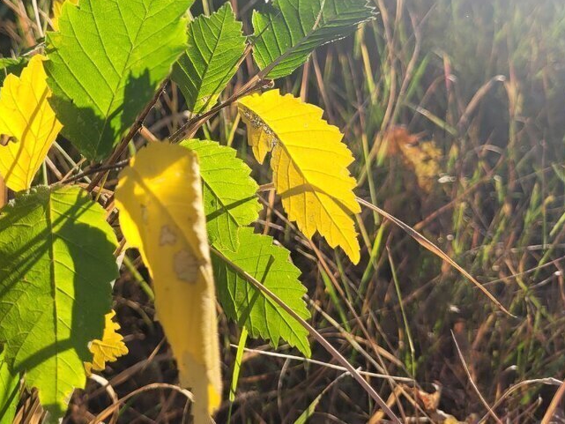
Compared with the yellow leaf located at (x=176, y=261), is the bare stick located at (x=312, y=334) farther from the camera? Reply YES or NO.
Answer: YES
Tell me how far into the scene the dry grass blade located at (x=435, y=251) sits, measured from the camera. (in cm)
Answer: about 36.4 centimeters
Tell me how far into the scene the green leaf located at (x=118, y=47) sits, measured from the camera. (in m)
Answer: about 0.288 meters
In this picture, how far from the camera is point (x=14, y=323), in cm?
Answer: about 27.6 centimeters
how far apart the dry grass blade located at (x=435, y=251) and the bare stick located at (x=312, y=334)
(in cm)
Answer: about 7.2 centimeters
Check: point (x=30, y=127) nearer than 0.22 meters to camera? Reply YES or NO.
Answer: NO
